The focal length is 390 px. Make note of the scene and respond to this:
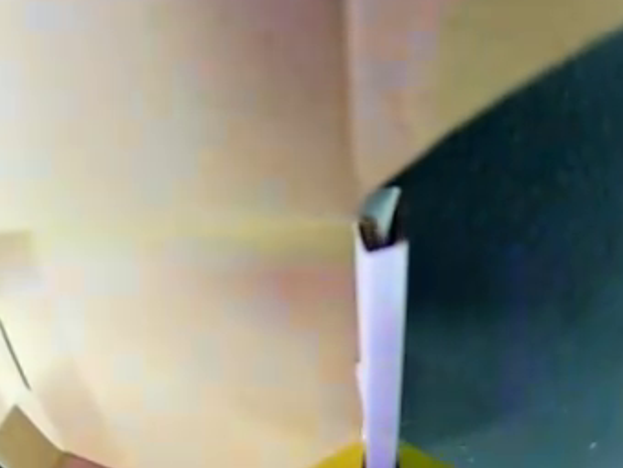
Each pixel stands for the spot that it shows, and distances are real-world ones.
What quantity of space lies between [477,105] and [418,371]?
70 mm

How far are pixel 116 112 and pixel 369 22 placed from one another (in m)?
0.072

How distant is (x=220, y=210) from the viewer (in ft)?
0.318

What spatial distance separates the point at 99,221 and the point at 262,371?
6.8cm

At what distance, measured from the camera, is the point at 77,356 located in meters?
0.133

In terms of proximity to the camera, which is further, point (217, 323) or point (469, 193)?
point (217, 323)

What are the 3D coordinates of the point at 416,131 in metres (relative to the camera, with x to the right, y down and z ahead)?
(0.022, -0.023, 0.079)

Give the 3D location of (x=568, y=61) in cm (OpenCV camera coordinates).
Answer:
(5.3, -4.1, 6.4)

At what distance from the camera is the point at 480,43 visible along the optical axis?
0.069m

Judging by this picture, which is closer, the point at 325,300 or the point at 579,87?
the point at 579,87

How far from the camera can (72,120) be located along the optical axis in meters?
0.101

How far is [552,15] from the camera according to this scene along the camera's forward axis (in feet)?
0.204

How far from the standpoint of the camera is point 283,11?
3.06 inches

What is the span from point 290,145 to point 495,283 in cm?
5.9

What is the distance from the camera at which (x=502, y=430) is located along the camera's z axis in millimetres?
97

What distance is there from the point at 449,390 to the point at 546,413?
3.4 centimetres

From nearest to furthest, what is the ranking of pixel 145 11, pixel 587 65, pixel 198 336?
pixel 587 65 → pixel 145 11 → pixel 198 336

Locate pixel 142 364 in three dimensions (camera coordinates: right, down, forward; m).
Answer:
(-0.061, 0.043, 0.121)

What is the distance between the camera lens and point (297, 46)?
3.12 inches

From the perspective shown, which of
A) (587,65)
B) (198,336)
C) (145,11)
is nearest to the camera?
(587,65)

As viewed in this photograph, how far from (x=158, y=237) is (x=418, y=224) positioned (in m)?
0.069

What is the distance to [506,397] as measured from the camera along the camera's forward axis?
93mm

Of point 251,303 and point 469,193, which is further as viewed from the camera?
point 251,303
